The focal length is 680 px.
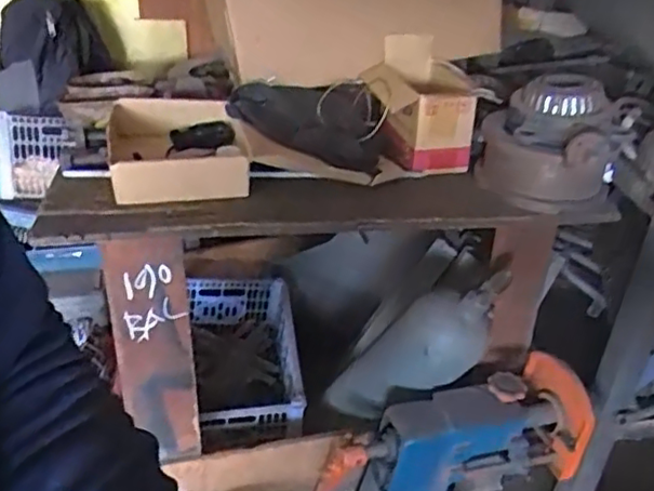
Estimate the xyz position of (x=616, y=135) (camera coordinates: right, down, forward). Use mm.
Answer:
(455, -172, 1071)

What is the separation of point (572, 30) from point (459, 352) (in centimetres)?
88.4

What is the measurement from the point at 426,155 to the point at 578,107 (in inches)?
10.52

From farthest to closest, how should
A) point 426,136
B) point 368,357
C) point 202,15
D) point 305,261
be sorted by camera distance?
1. point 305,261
2. point 202,15
3. point 368,357
4. point 426,136

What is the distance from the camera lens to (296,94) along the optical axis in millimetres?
1251

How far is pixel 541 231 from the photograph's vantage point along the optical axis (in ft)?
3.595

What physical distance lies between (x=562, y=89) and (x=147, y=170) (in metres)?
0.675

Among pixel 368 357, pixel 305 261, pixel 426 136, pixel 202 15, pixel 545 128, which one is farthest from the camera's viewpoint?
pixel 305 261

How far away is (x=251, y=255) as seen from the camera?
1922 millimetres

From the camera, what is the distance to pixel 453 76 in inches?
50.03

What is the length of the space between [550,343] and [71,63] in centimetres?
121.7

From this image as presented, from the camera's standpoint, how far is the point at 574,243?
4.782 ft

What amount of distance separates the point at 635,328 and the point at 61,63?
1.304 metres

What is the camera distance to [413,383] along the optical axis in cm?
125.4

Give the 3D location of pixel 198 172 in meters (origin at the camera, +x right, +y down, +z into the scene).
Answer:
(-0.203, -0.115, 1.073)

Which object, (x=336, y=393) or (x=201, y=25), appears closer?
(x=336, y=393)

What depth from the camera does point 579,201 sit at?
1046mm

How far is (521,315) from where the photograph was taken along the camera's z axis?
4.069 ft

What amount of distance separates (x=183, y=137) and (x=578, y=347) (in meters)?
0.907

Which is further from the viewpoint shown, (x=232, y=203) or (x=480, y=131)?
(x=480, y=131)

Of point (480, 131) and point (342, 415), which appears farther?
point (342, 415)

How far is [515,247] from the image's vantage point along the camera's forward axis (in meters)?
1.118

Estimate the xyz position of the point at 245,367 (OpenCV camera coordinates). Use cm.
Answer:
(-19.0, 28.5, 159.5)
